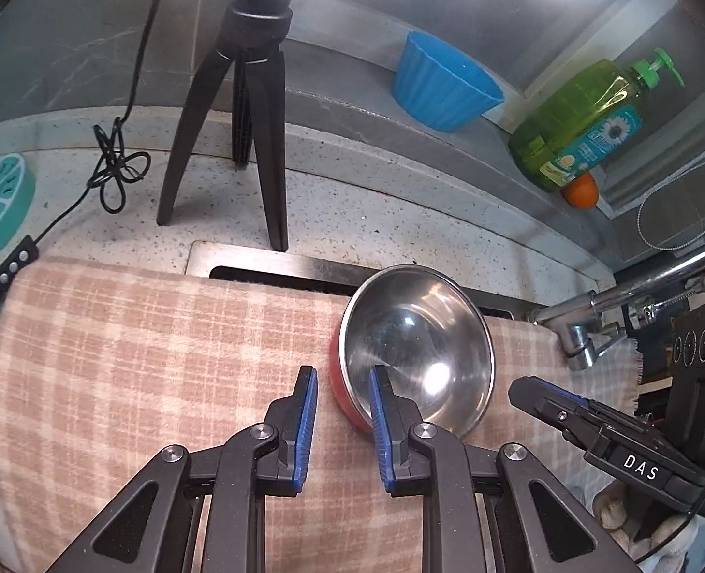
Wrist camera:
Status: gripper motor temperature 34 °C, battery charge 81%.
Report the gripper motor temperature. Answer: 34 °C
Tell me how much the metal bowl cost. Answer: I can't tell what the bowl cost from a photo.
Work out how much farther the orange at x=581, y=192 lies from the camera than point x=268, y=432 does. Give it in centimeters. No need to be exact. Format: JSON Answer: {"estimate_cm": 25}
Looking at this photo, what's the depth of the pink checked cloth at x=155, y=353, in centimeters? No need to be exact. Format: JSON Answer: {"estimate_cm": 15}
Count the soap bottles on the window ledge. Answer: One bottle
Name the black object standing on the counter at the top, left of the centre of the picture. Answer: It is a tripod.
